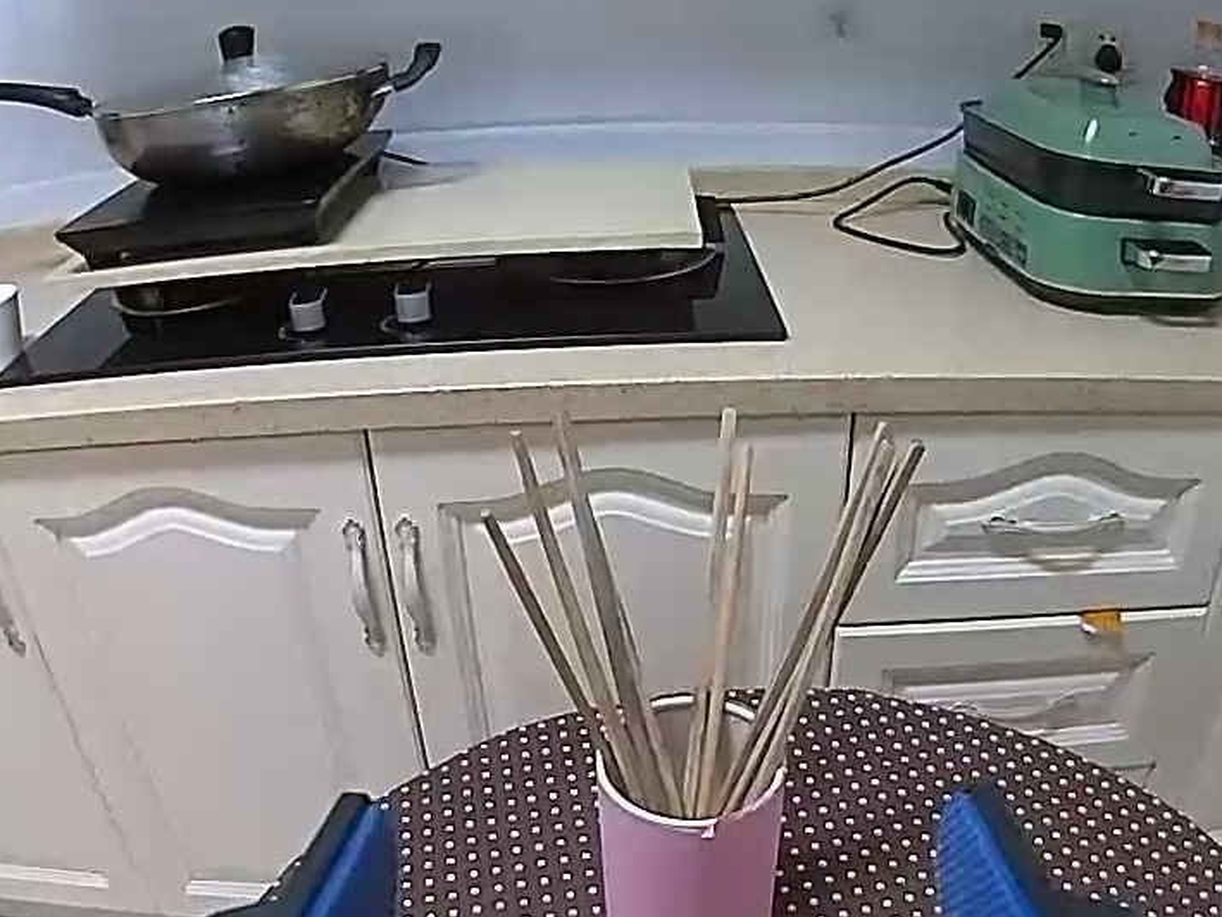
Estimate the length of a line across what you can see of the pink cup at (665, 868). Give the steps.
Real span: about 7.3 cm
Opposite edges: (602, 864), (774, 875)
Span in pixels = sqrt((774 - 602)^2 + (875 - 864)^2) = 172 px
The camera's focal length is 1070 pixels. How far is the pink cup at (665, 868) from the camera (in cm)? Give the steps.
Depth = focal length * real span / span in pixels = 1070 * 7.3 / 172 = 45.4 cm
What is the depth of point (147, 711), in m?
0.984
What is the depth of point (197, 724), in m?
0.996
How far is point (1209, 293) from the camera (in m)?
0.933
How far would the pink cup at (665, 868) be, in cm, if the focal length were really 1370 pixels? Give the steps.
Depth = focal length * real span / span in pixels = 1370 * 7.3 / 172 = 58.1 cm
